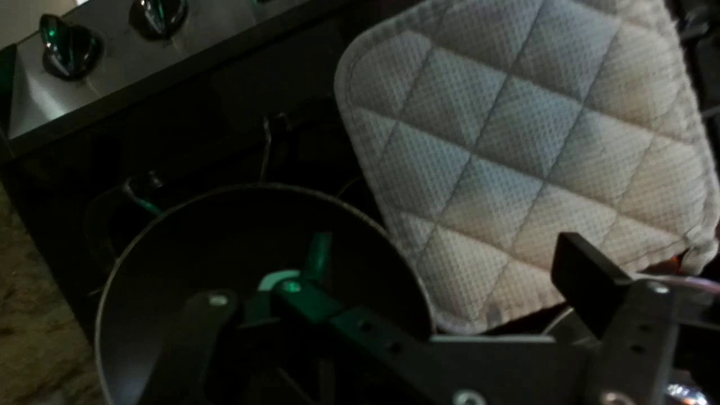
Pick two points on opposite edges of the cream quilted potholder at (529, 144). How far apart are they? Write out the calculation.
Physical size ≈ 20.4 cm
Endpoints: (371, 188), (695, 100)
Size in pixels = √((695 − 371)² + (188 − 100)²) = 336 px
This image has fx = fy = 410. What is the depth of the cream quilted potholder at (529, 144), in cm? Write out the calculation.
Depth = focal length × physical size ÷ size in pixels = 410 × 20.4 ÷ 336 = 24.9 cm
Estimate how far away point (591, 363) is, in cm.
7.9
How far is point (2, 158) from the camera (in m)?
0.319
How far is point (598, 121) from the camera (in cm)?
25.4
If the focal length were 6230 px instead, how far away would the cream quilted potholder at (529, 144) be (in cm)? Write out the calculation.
Depth = focal length × physical size ÷ size in pixels = 6230 × 20.4 ÷ 336 = 378.2 cm
